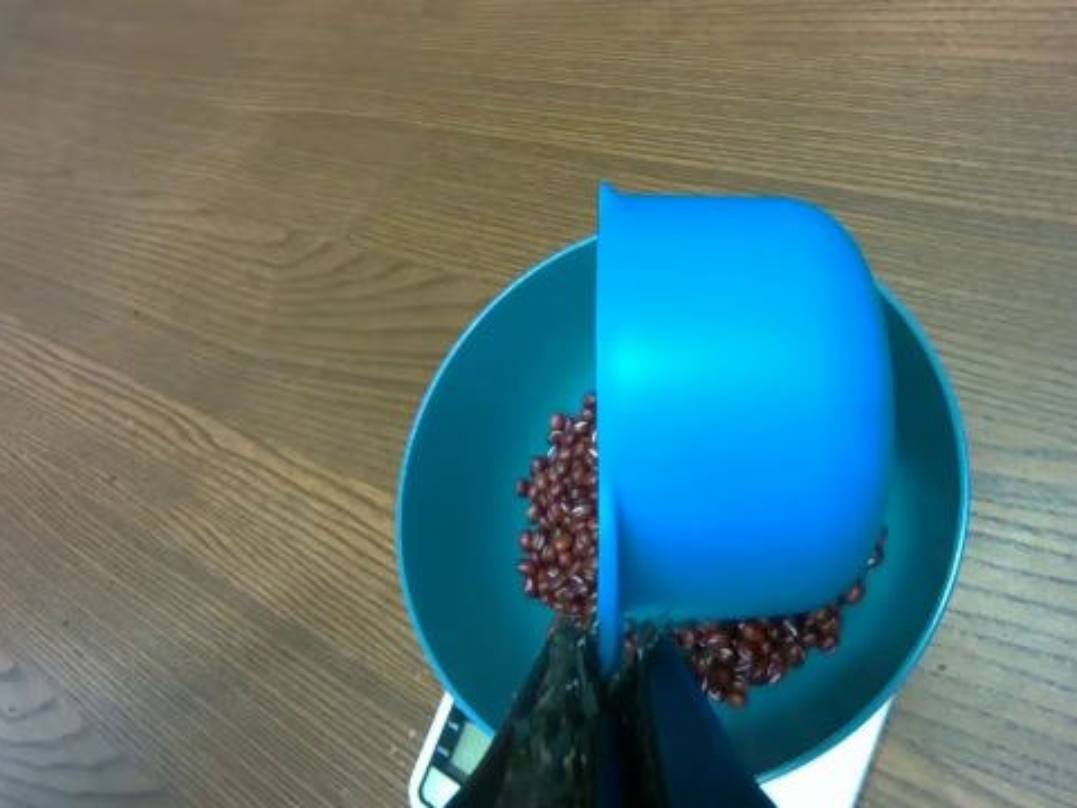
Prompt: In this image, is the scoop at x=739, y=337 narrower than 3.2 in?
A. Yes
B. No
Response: A. Yes

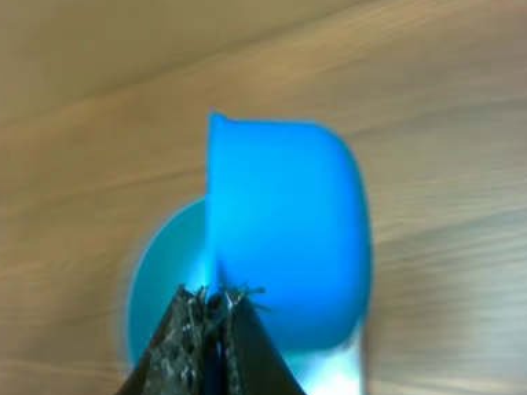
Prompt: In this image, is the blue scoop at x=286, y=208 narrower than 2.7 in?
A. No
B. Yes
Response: B. Yes

